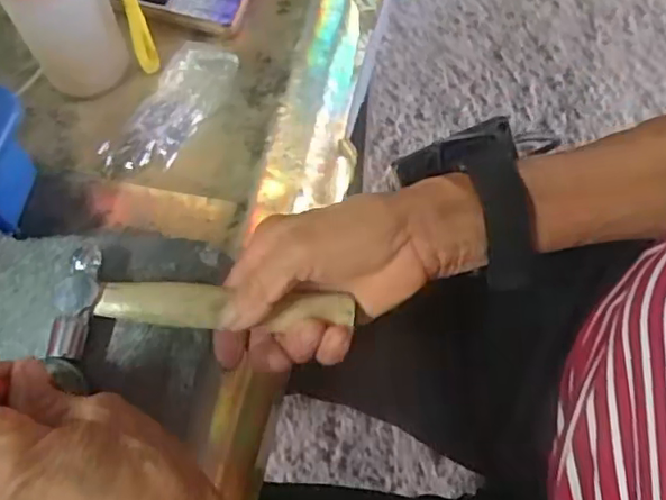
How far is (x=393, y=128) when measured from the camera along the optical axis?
113.8cm

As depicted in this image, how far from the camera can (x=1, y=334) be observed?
1.121 ft

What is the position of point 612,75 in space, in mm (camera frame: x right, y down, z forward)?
(469, -292, 1157)

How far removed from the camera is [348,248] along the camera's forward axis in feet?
1.004

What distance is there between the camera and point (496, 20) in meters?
1.230

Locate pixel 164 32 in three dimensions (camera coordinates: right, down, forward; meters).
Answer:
(-0.126, -0.162, 0.498)

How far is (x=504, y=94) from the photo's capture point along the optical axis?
46.00 inches

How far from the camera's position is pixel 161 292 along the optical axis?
342mm

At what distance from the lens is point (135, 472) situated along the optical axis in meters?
0.237

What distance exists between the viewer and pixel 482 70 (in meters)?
1.186

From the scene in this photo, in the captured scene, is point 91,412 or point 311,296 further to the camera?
point 311,296

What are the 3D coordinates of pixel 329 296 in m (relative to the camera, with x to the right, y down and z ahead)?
(-0.002, 0.023, 0.338)

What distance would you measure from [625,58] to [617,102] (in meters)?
0.104

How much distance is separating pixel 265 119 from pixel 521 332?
24.1 centimetres

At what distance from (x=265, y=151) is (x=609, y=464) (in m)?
0.285

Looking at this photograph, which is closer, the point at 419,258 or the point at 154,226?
the point at 419,258

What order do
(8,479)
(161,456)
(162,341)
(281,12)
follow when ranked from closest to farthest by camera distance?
(8,479)
(161,456)
(162,341)
(281,12)

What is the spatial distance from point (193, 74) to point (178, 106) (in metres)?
0.026

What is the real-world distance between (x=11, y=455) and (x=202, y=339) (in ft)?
0.434

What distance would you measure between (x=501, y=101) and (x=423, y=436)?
0.811 meters

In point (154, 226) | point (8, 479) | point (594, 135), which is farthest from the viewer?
point (594, 135)

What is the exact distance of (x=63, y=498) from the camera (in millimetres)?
227
